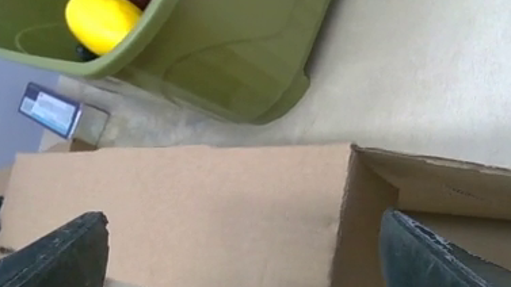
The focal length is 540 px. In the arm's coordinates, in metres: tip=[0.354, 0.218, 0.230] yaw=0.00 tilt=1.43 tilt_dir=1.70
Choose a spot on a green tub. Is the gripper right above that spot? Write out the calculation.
Green tub: pixel (221, 42)
Spot straight below the gripper: (322, 255)
Error right in the picture ≈ -0.108 m
Error up in the picture ≈ 0.189 m
Picture right, in the arm's axes = (cos(yaw), sin(yaw)) = (cos(0.00), sin(0.00)) = (1.000, 0.000)
Picture up, in the arm's axes = (-sin(yaw), cos(yaw)) = (0.000, 1.000)
Move = error right × picture right + error up × picture up = -0.108 × (1.000, 0.000) + 0.189 × (0.000, 1.000) = (-0.108, 0.189) m
Target = tip + move = (0.354, 0.218) + (-0.108, 0.189) = (0.246, 0.407) m
Length of the move = √((-0.108)² + 0.189²) = 0.218 m
Lined up (within 0.02 m)? 0.218 ≥ 0.02, so no
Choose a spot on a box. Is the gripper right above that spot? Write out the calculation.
Box: pixel (259, 234)
Spot straight below the gripper: (322, 255)
Error right in the picture ≈ -0.025 m
Error up in the picture ≈ 0.013 m
Picture right, in the arm's axes = (cos(yaw), sin(yaw)) = (cos(0.00), sin(0.00)) = (1.000, 0.000)
Picture up, in the arm's axes = (-sin(yaw), cos(yaw)) = (0.000, 1.000)
Move = error right × picture right + error up × picture up = -0.025 × (1.000, 0.000) + 0.013 × (0.000, 1.000) = (-0.025, 0.013) m
Target = tip + move = (0.354, 0.218) + (-0.025, 0.013) = (0.329, 0.231) m
Length of the move = √((-0.025)² + 0.013²) = 0.028 m
Lined up (within 0.02 m)? 0.028 ≥ 0.02, so no
